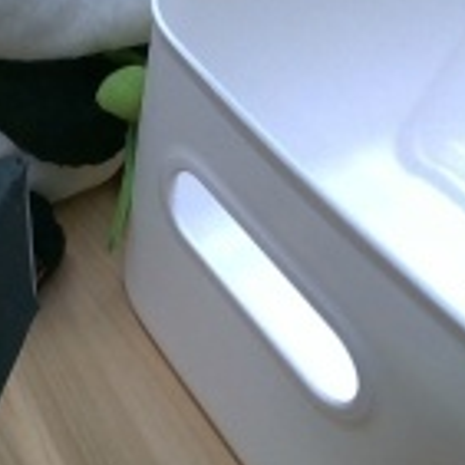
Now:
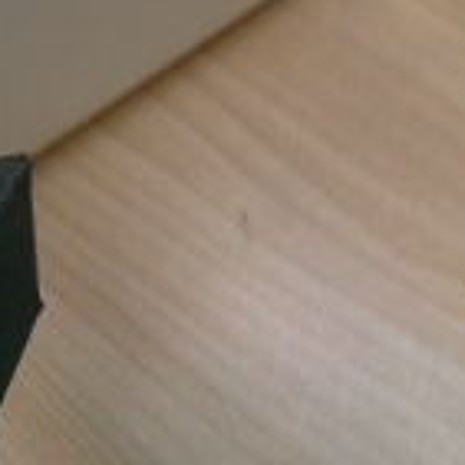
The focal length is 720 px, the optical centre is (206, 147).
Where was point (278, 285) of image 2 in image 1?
out of view
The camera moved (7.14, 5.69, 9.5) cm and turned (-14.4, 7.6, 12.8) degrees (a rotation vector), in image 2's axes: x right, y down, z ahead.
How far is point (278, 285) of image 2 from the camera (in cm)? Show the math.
In image 1: out of view, so can't triangulate
Depth by eye ≈ 18.2 cm
